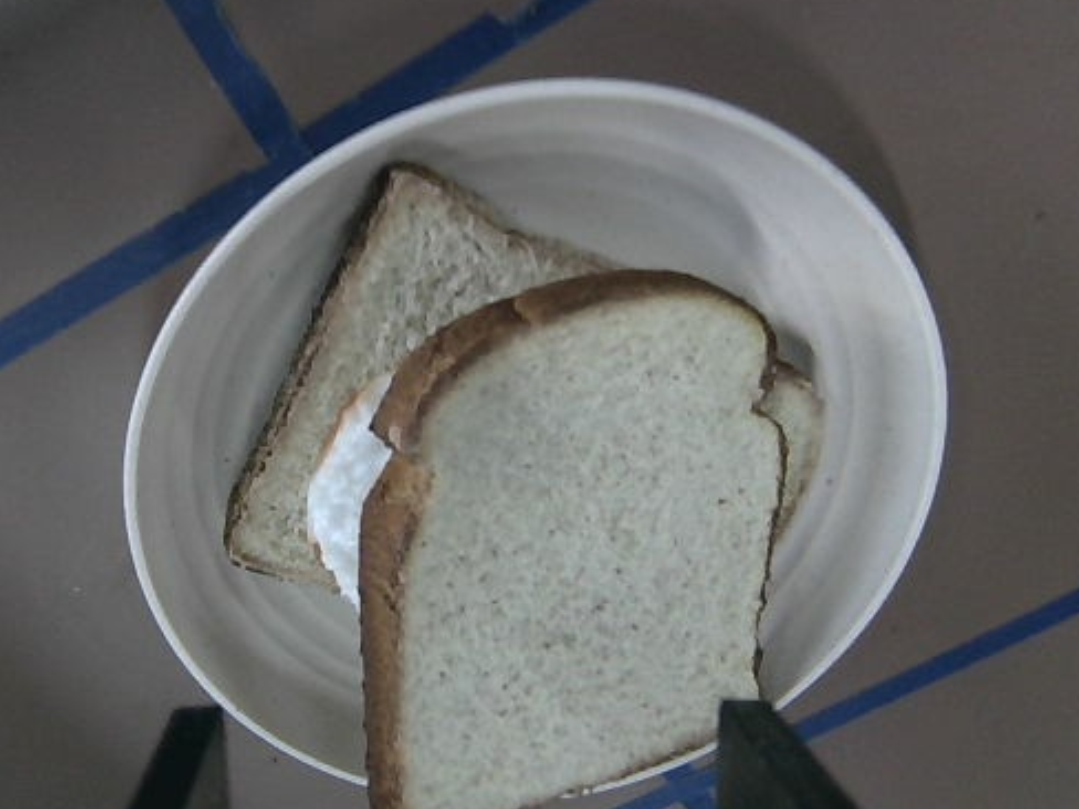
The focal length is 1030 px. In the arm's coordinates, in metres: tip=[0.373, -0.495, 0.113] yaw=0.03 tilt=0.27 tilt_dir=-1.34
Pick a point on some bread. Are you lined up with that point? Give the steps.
Bread: at (571, 507)
Where the gripper would land: (431, 545)
Offset right in the image ≈ 0.032 m
Offset up in the image ≈ 0.001 m
Image right, in the arm's axes = (cos(yaw), sin(yaw)) = (cos(0.03), sin(0.03)) = (1.000, 0.030)
Image up, in the arm's axes = (-sin(yaw), cos(yaw)) = (-0.030, 1.000)
Move = offset right * image right + offset up * image up = 0.032 * (1.000, 0.030) + 0.001 * (-0.030, 1.000) = (0.032, 0.002) m
Goal = tip + move = (0.373, -0.495) + (0.032, 0.002) = (0.405, -0.493) m
Distance to move = sqrt(0.032^2 + 0.002^2) = 0.032 m
Lined up (within 0.02 m)? 0.032 >= 0.02, so no
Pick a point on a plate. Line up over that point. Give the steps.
Plate: at (655, 175)
Where the gripper would land: (431, 545)
Offset right in the image ≈ 0.054 m
Offset up in the image ≈ 0.068 m
Image right, in the arm's axes = (cos(yaw), sin(yaw)) = (cos(0.03), sin(0.03)) = (1.000, 0.030)
Image up, in the arm's axes = (-sin(yaw), cos(yaw)) = (-0.030, 1.000)
Move = offset right * image right + offset up * image up = 0.054 * (1.000, 0.030) + 0.068 * (-0.030, 1.000) = (0.052, 0.070) m
Goal = tip + move = (0.373, -0.495) + (0.052, 0.070) = (0.425, -0.425) m
Distance to move = sqrt(0.052^2 + 0.070^2) = 0.087 m
Lined up before the move (within 0.02 m)? 0.087 >= 0.02, so no
